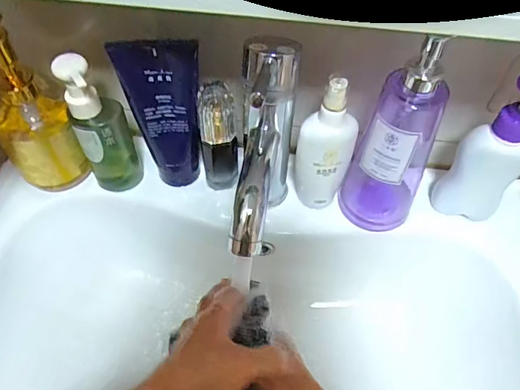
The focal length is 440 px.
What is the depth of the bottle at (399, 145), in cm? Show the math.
Edges: (438, 35), (365, 229)
Physical span ~ 19.4 cm
Span in the image = sqrt((438 - 365)**2 + (229 - 35)**2) = 207 px
Depth = focal length * physical span / span in the image = 440 * 19.4 / 207 = 41.2 cm
